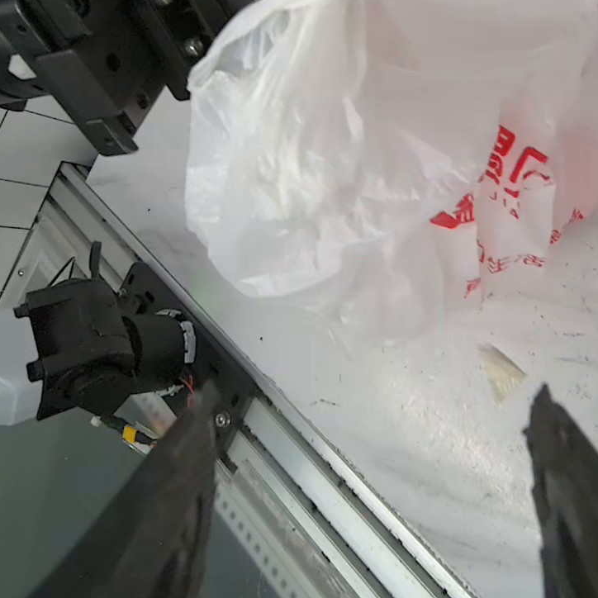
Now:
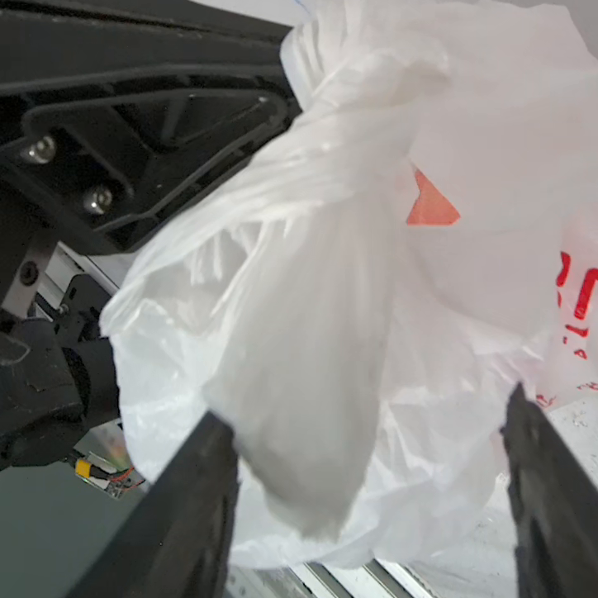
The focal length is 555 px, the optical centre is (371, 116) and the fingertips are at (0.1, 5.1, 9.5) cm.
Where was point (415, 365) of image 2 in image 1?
[377, 160]
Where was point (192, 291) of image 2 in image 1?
[244, 73]
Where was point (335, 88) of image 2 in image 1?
out of view
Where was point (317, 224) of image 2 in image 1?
[321, 10]
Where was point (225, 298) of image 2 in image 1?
[263, 66]
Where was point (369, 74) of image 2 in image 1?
out of view
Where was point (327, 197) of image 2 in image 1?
out of view
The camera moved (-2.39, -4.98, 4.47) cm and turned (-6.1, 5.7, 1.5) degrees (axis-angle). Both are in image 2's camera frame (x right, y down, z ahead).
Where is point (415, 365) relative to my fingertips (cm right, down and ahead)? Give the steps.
Same point in image 1: (377, 160)
Lens distortion: small
Without the rotation = (377, 160) rotated by (6.1, -5.7, -1.5) degrees = (322, 101)
Shift in y = 101 - 365 = -264 px
Pixels from centre = 101 - 116 = -15 px
Depth = (focal length × move down - pixels from centre × move ahead) / shift = (555 × (-4.98) - (-15) × 4.47) / (-264) = (-2763.9 - (-67.05)) / (-264) = -2696.85 / (-264) = 10.2 cm
Right of the camera ≈ 0.8 cm
Down from the camera ≈ 4.3 cm
Offset = (right, down, depth) - fingertips = (0.8, 4.3, 10.2) - (0.1, 5.1, 9.5) = (0.7, -0.8, 0.7) cm
If I closed now, would that point be between the fingertips? maybe
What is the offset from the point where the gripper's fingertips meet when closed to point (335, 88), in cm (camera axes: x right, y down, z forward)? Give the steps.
Same point in image 1: out of view, so can't triangulate
Estimated depth ≈ 10.9 cm
Right of the camera = (x - centre x) × depth / focal length = (335 - 371) × 10.9 / 555 = -0.7 cm
Down from the camera = (y - centre y) × depth / focal length = (88 - 116) × 10.9 / 555 = -0.5 cm
Offset = (right, down, depth) - fingertips = (-0.7, -0.5, 10.9) - (0.1, 5.1, 9.5) = (-0.8, -5.6, 1.4) cm
If I closed now, would that point be between the fingertips? no
